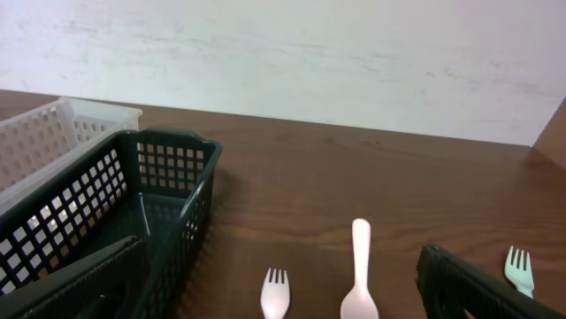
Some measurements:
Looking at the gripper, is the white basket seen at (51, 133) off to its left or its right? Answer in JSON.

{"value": "left"}

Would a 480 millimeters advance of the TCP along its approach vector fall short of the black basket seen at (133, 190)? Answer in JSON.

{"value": false}

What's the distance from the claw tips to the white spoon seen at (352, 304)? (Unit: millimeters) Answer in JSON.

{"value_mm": 206}

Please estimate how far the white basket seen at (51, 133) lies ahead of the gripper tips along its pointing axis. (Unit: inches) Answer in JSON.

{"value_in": 10.7}

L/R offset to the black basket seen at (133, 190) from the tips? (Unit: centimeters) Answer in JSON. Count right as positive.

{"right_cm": -18.4}

